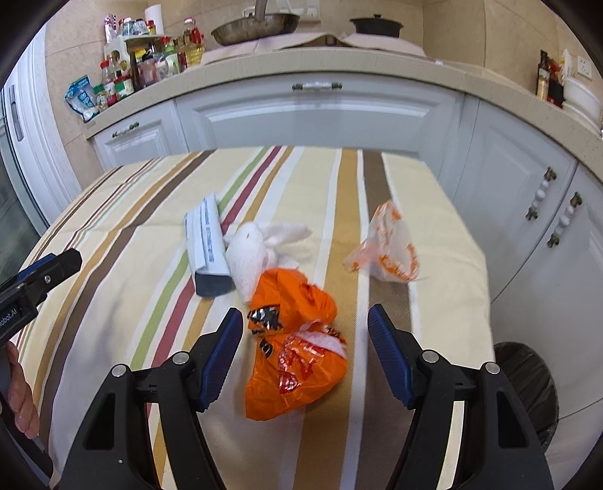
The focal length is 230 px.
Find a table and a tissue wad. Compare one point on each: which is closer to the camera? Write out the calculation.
Table: at (113, 245), depth ≈ 20.9 cm
Tissue wad: at (256, 249), depth ≈ 14.6 cm
Comparison: 14.6 < 20.9
Closer: tissue wad
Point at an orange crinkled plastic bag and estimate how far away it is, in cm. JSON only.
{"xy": [294, 358], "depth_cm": 9.3}
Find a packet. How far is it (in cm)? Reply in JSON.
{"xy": [205, 241], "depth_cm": 16.1}
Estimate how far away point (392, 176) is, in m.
0.27
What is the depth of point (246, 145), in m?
0.57
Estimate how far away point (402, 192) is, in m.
0.24
